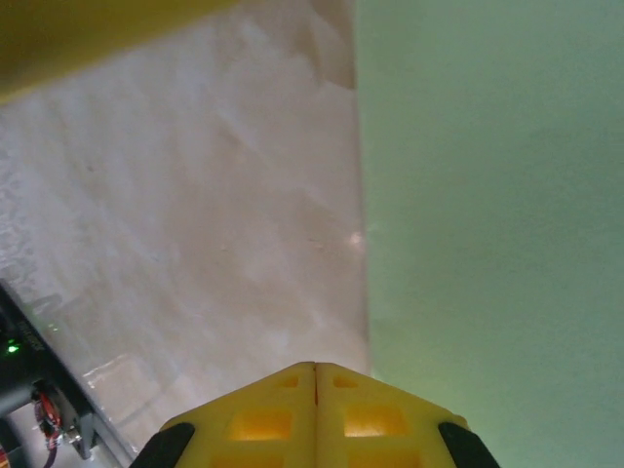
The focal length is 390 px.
distance from camera to the spot at x=547, y=330 (mm): 75
the spot at x=373, y=289 compared to the sheet @ x=487, y=196, nearer: sheet @ x=487, y=196
d_depth(the spot at x=145, y=32, the spot at x=286, y=370) (mm): 41
spatial distance the sheet @ x=487, y=196 to the spot at x=547, y=330 (mm): 29
the spot at x=259, y=376 depth estimate (mm): 141
3D distance between the spot at x=145, y=32 and the spot at x=373, y=289 (mm): 110
camera depth of the spot at x=311, y=341 (mm): 118
